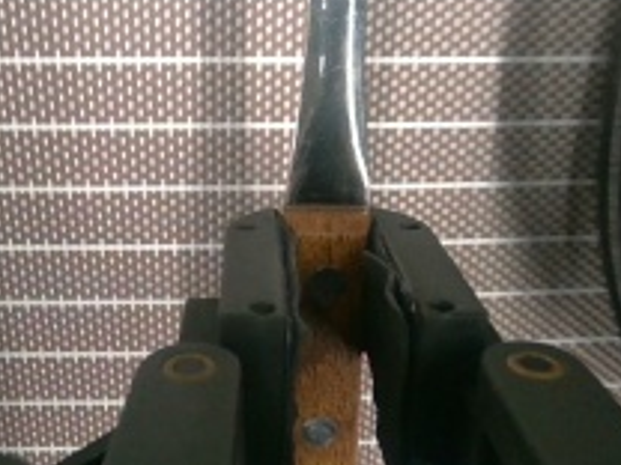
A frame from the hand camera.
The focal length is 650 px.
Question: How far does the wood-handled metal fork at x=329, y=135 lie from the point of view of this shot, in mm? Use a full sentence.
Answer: The distance between the lens and the wood-handled metal fork at x=329, y=135 is 94 mm.

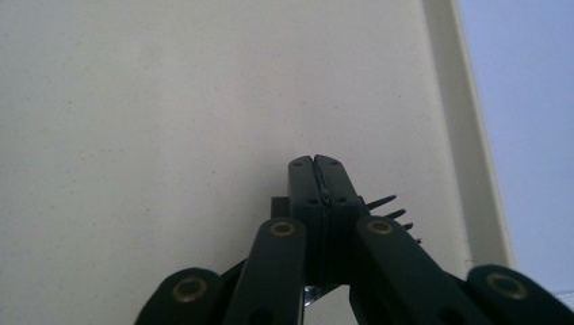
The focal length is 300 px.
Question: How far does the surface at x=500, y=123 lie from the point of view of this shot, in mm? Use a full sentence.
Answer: The distance between the lens and the surface at x=500, y=123 is 147 mm.

